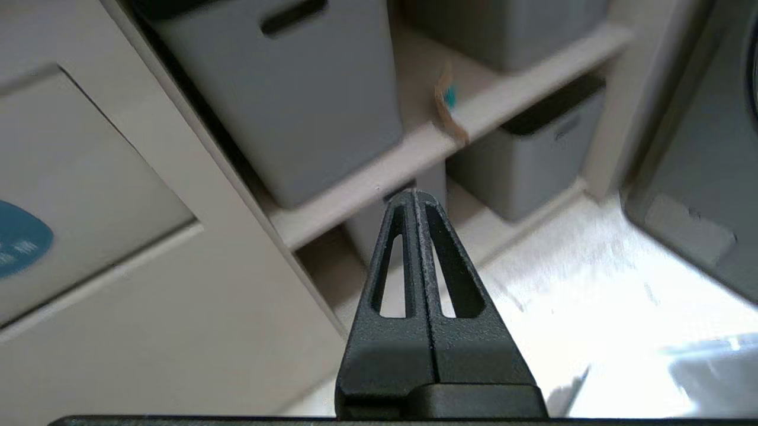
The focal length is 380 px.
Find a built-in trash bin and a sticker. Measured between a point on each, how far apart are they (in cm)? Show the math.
Built-in trash bin: pixel (519, 164), depth ≈ 80.2 cm
Sticker: pixel (25, 232), depth ≈ 35.7 cm
Offset in the image plane ≈ 63.9 cm
Depth offset = 80.2 − 35.7 = 44.5 cm
Straight-line distance = √(offset in the image plane² + depth offset²) = √(63.9² + 44.5²) = 77.9 cm
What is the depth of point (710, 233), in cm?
76.5
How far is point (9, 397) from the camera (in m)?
0.46
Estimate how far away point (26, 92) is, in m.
0.29
